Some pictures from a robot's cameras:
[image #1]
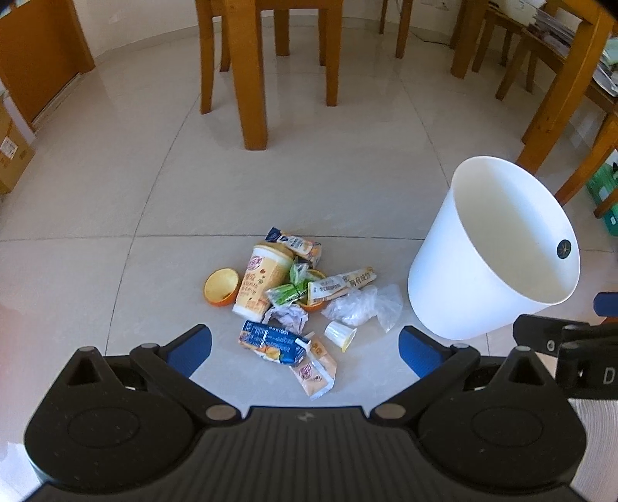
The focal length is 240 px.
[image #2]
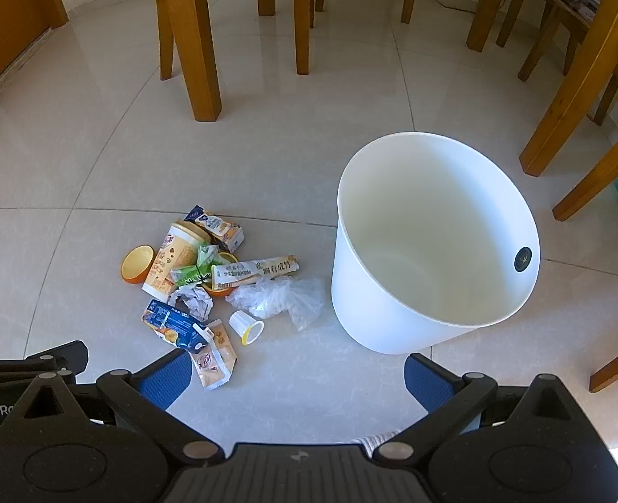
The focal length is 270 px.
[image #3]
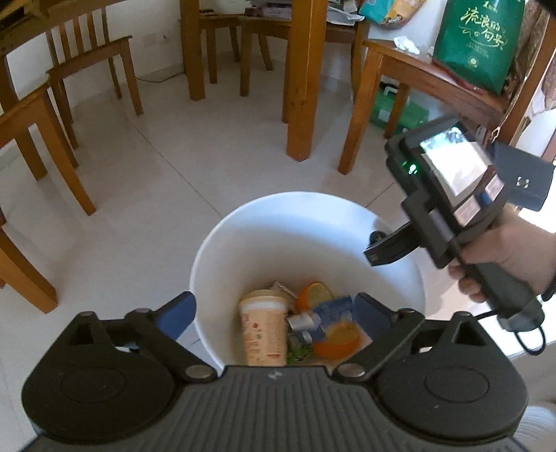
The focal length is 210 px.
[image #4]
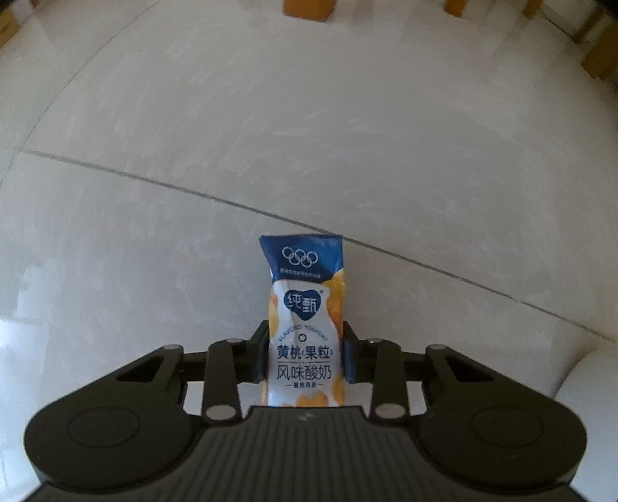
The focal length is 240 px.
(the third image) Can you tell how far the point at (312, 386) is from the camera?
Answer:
~4.9 cm
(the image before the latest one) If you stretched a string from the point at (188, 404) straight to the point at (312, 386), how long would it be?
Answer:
~3.5 cm
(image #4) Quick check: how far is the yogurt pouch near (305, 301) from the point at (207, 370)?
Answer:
~6.1 cm
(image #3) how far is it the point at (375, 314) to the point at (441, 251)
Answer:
~7.4 cm
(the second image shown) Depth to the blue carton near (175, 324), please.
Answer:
~39.2 cm
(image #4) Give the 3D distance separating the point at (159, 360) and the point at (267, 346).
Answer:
~5.6 cm
